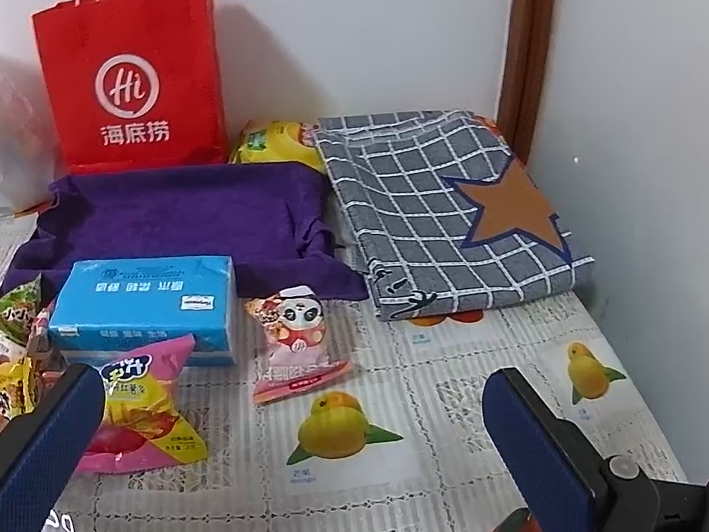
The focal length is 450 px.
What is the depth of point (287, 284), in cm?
42.4
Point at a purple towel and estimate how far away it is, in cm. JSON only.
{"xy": [258, 214], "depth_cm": 53.7}
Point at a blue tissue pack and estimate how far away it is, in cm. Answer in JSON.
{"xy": [113, 305], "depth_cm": 34.1}
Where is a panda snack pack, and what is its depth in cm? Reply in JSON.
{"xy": [299, 364], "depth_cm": 32.9}
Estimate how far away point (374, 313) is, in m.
0.414
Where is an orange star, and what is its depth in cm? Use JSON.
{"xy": [508, 201], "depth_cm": 49.8}
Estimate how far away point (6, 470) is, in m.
0.061
